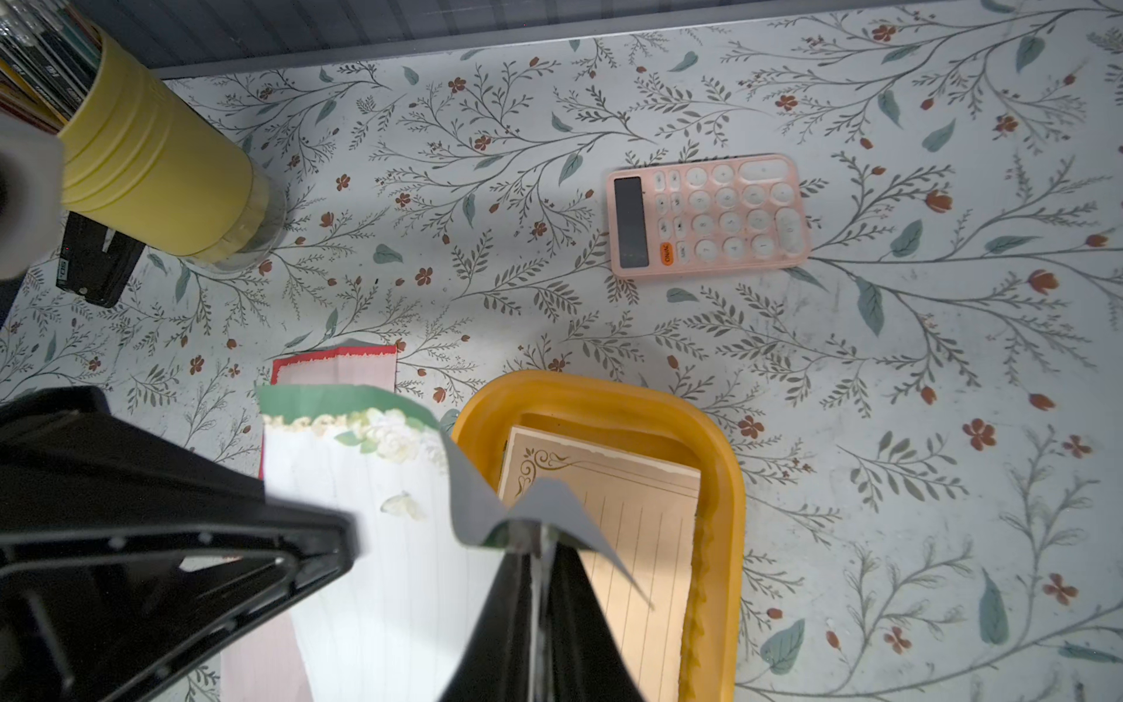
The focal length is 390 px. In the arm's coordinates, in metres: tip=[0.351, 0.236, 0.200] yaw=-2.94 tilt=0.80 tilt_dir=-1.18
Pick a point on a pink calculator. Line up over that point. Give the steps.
Pink calculator: pixel (708, 215)
Going straight down, the gripper lands at: (599, 517)
Error right in the image ≈ 0.091 m
Error up in the image ≈ 0.202 m
Image right, in the arm's axes = (cos(yaw), sin(yaw)) = (cos(-2.94), sin(-2.94)) = (-0.980, -0.200)
Image up, in the arm's axes = (-sin(yaw), cos(yaw)) = (0.200, -0.980)
Move = error right · image right + error up · image up = 0.091 · (-0.980, -0.200) + 0.202 · (0.200, -0.980) = (-0.049, -0.216) m
Goal = tip + move = (0.351, 0.236) + (-0.049, -0.216) = (0.302, 0.020) m
Length of the move = √((-0.049)² + (-0.216)²) = 0.221 m
Already lined up (within 0.02 m)? 0.221 ≥ 0.02, so no
